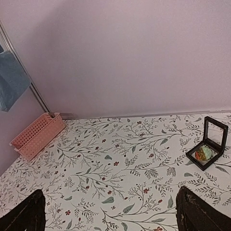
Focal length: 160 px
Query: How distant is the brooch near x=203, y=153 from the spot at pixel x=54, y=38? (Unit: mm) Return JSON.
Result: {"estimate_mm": 693}
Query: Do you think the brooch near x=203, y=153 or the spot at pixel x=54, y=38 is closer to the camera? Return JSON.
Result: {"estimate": "brooch near x=203, y=153"}
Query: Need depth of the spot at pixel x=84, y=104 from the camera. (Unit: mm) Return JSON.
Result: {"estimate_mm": 788}
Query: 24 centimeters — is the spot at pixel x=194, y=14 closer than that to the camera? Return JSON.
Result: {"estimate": false}
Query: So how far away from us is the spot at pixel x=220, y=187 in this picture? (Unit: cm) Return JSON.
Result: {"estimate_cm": 27.3}
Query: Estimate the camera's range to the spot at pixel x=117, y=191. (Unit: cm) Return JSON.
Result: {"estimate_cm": 38.6}
